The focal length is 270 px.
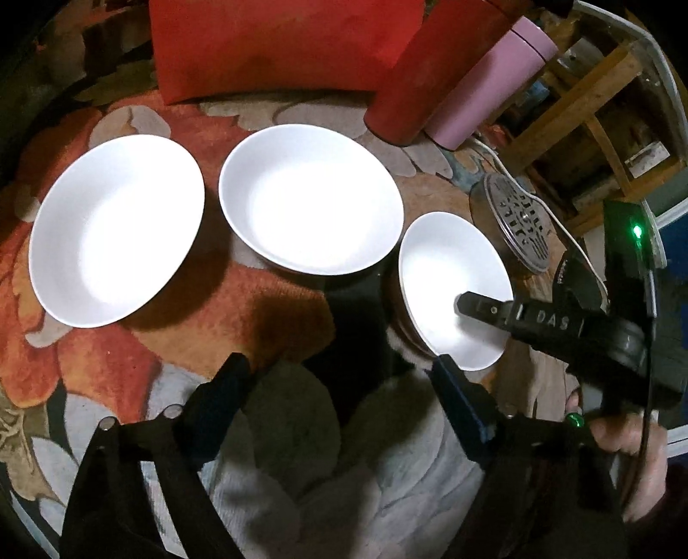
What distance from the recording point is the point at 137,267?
0.123 meters

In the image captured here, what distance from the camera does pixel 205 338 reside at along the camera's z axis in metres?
0.138

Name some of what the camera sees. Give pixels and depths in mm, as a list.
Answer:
- small white bowl (447,275): 203 mm
- tabletop (258,318): 154 mm

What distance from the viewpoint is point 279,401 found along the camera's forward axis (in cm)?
14.3

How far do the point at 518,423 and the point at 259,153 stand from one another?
0.184 meters

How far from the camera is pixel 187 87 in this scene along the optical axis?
0.161 meters

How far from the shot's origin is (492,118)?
0.421 meters

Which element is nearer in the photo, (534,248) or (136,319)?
(136,319)

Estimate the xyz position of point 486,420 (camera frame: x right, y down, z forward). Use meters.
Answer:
(0.046, 0.043, 0.068)

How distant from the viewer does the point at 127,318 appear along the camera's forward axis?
0.395ft

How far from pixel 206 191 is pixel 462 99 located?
0.287 metres

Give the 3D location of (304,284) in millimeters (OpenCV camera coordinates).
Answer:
(-25, -1, 172)

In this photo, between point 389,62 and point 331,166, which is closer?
point 331,166

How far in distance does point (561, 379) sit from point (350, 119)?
17.28 inches

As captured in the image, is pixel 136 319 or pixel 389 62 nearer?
pixel 136 319

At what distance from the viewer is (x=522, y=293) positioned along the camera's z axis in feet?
0.878

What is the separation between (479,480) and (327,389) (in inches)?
7.06

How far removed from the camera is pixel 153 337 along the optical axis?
12.4cm
